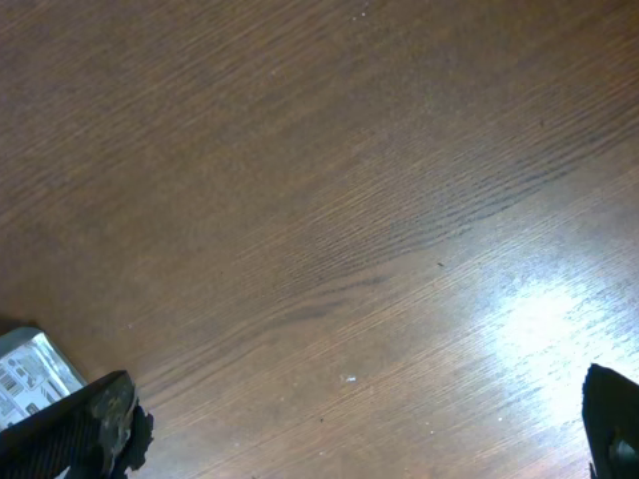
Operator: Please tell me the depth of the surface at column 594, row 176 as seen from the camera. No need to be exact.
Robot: It's about 312 mm away.
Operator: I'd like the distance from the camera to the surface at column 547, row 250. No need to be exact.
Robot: Around 325 mm.
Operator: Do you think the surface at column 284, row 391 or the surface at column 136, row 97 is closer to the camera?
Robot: Going with the surface at column 136, row 97.
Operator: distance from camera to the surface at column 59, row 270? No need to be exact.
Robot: 324 mm.
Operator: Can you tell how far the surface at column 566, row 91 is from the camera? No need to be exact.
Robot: Around 299 mm.
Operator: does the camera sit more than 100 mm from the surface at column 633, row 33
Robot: Yes
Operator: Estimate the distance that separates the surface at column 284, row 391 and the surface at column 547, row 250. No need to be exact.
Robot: ~235 mm
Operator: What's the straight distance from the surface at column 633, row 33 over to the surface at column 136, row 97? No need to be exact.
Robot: About 350 mm.
